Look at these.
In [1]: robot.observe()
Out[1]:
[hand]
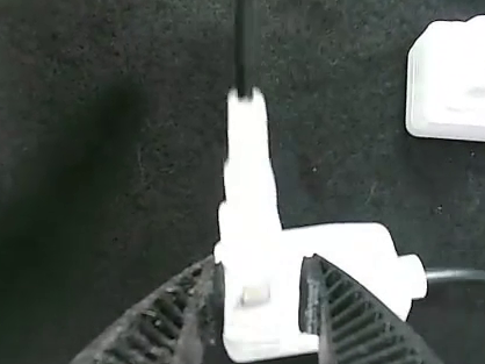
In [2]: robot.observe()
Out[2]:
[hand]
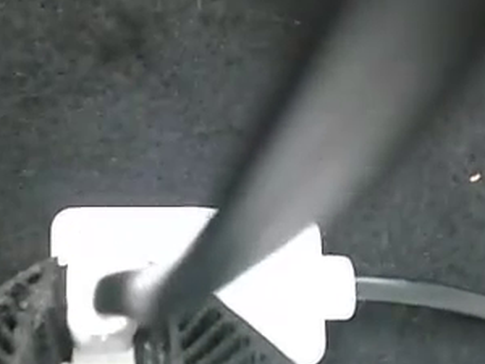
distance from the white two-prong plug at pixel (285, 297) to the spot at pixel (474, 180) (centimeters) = 5
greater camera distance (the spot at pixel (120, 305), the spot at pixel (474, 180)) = spot at pixel (474, 180)
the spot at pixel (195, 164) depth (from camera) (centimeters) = 15
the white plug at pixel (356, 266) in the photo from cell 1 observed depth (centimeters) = 14
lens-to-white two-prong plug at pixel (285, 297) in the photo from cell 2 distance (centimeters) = 14
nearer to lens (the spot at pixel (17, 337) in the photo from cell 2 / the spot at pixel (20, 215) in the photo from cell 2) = spot at pixel (17, 337) in the photo from cell 2
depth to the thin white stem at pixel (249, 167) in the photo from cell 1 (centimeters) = 13
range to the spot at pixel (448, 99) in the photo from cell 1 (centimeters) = 14
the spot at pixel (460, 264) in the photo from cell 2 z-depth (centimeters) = 15
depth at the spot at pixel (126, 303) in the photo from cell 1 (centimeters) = 16
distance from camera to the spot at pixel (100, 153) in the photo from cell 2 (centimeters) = 14
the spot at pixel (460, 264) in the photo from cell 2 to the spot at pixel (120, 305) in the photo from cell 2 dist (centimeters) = 7
